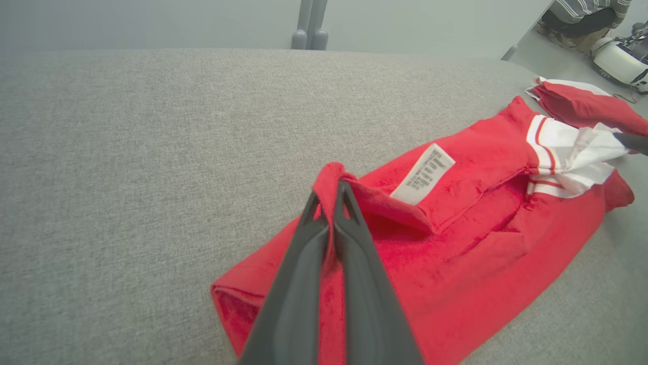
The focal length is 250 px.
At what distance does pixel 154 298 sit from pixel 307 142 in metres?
0.139

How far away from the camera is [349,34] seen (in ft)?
2.073

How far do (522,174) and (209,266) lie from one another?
10.91 inches

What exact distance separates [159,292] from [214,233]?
39mm

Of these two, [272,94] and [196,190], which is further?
[272,94]

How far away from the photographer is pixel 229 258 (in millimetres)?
141

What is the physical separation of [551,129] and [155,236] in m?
0.368

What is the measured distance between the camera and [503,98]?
0.341m

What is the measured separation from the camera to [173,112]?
7.43 inches

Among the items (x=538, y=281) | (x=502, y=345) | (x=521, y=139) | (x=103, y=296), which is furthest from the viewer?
(x=521, y=139)

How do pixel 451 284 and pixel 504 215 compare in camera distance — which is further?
pixel 504 215

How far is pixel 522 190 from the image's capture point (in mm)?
235

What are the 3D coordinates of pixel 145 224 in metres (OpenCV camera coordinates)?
(-0.103, 0.027, 0.139)

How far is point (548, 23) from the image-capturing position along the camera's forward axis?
1.697 m

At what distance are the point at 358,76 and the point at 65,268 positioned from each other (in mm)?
281

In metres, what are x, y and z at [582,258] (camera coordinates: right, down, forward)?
(0.239, 0.074, 0.219)

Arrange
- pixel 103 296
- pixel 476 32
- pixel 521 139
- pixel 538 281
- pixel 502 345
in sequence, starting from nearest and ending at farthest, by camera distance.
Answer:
1. pixel 103 296
2. pixel 502 345
3. pixel 538 281
4. pixel 521 139
5. pixel 476 32

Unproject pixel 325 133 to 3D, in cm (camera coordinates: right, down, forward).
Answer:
(0.0, -3.8, 21.3)

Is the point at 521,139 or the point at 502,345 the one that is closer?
the point at 502,345

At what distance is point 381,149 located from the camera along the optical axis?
0.218 metres

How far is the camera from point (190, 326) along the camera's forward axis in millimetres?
120

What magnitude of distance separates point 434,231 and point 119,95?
25.9cm

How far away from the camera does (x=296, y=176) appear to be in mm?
182
